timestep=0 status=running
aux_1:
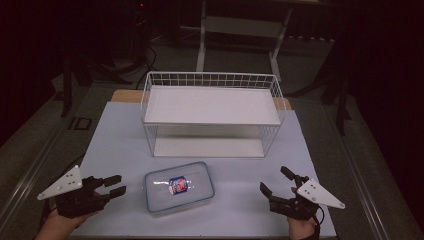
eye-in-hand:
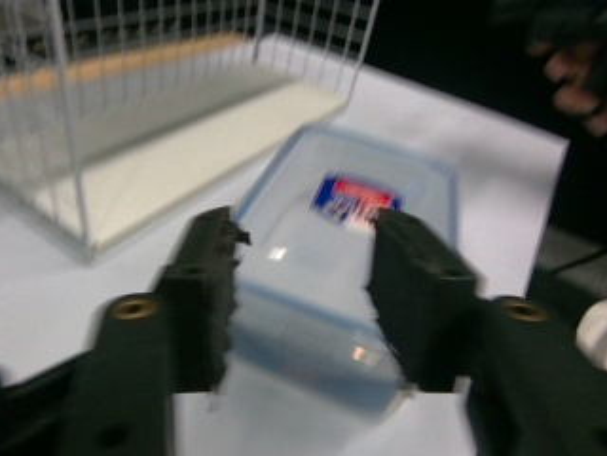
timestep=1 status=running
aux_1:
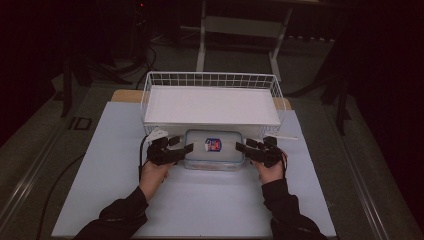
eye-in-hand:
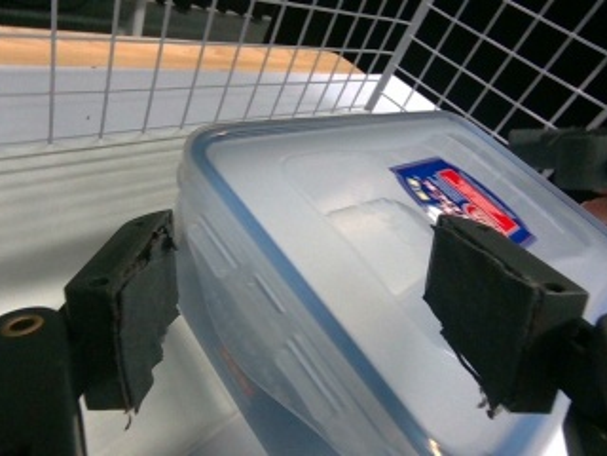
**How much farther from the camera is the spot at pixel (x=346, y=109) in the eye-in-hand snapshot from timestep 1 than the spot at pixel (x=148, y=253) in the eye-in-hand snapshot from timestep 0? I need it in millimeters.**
117 mm.

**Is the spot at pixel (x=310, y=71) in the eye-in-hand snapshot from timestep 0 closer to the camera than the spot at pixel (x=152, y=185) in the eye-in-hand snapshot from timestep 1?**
No.

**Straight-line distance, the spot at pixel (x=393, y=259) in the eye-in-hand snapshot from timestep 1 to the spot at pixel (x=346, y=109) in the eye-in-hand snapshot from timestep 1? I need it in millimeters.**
302 mm.

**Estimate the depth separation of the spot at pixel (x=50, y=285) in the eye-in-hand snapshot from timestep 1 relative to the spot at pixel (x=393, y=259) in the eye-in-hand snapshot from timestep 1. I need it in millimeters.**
27 mm.

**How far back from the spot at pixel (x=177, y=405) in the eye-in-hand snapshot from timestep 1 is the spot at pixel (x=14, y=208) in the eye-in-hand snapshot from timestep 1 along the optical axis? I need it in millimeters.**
23 mm.

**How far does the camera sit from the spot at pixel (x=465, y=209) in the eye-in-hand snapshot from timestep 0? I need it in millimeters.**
406 mm.

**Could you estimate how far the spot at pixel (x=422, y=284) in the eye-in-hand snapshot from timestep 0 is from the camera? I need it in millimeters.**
82 mm.

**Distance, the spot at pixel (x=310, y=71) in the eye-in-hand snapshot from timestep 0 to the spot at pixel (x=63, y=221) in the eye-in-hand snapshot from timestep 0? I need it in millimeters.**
463 mm.

